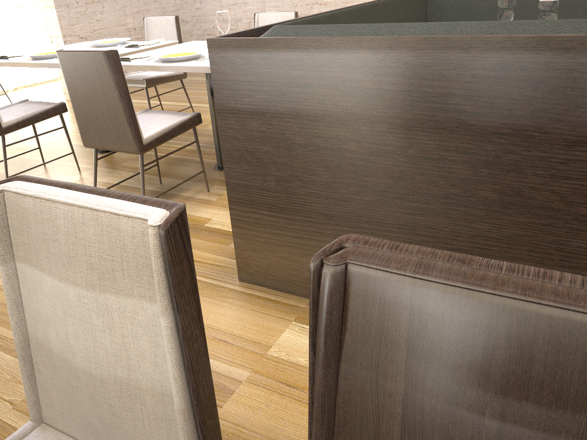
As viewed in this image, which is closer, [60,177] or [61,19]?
[60,177]

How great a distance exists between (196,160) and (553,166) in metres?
2.64

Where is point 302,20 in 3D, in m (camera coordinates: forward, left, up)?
(1.96, -0.04, 0.69)

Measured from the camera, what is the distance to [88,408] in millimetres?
807

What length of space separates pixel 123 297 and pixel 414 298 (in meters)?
0.41

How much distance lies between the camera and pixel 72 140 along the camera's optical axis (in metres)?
4.29

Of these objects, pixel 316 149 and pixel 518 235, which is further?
pixel 316 149

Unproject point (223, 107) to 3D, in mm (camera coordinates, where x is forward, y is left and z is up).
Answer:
(1818, 251, 325)

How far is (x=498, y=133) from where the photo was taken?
1401 mm

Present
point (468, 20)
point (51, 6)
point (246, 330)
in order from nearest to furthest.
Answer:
point (246, 330)
point (468, 20)
point (51, 6)

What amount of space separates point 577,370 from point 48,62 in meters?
3.44

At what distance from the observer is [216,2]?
22.1ft

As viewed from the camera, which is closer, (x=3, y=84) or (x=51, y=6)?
(x=51, y=6)

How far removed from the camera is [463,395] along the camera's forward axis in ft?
1.56

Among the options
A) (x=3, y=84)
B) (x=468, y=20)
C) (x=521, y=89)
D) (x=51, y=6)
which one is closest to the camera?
(x=521, y=89)

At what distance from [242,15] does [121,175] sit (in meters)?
3.94

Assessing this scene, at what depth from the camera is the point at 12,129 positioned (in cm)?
309

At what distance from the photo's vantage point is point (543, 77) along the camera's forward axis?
1.29 m

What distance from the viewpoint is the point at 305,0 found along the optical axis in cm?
614

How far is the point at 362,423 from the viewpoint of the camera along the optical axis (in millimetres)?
556

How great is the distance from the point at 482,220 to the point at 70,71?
2003 mm

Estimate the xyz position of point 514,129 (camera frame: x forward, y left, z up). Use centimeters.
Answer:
(138, -60, 19)

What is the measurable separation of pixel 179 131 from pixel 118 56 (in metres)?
0.53
